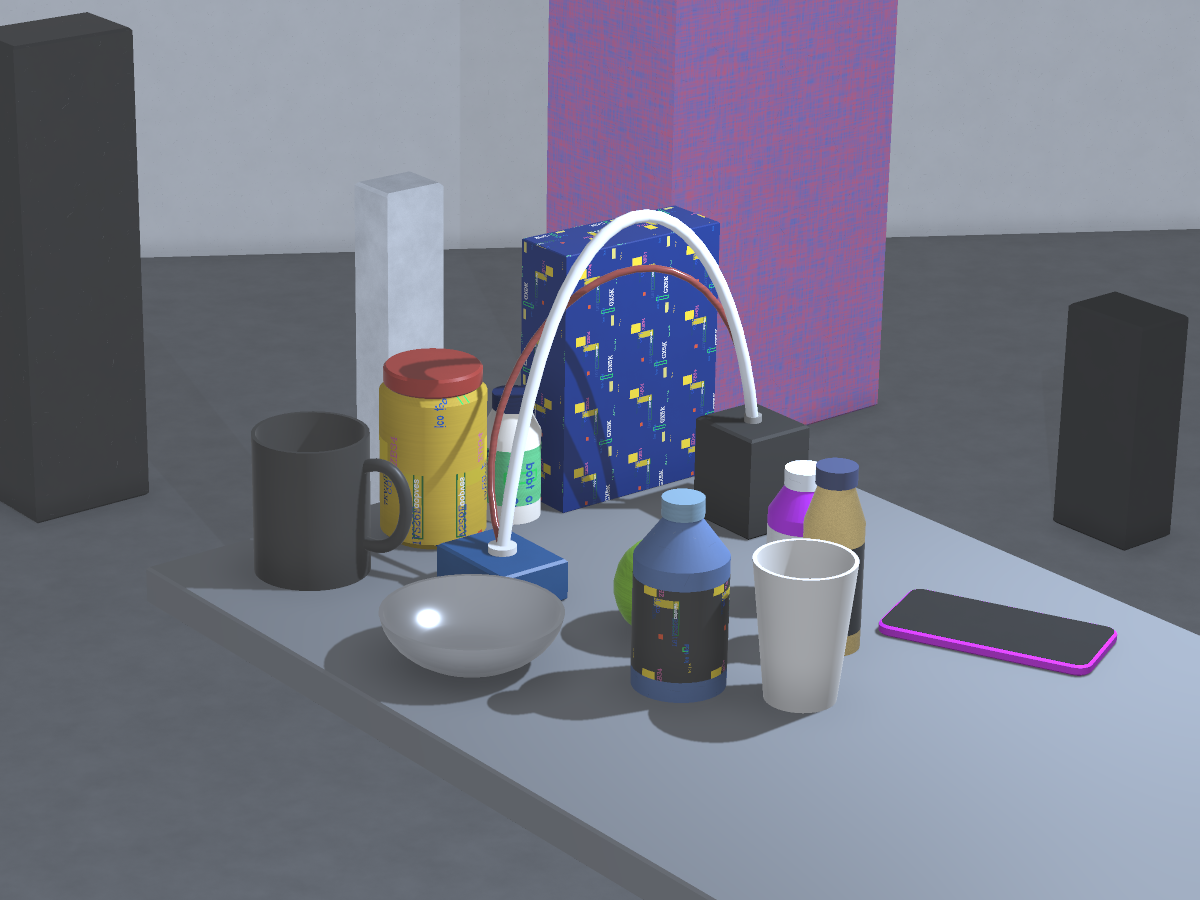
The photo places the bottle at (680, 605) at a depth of 2.21 m.
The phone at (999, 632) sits 2.34 m from the camera.
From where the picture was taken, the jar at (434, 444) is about 2.45 m away.
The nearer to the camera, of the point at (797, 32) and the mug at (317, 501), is the mug at (317, 501).
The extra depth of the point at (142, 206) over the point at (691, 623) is 3.65 m.
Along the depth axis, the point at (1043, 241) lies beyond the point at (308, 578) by 3.68 m.
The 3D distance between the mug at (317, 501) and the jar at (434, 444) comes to 0.11 m.
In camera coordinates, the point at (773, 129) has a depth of 4.92 m.
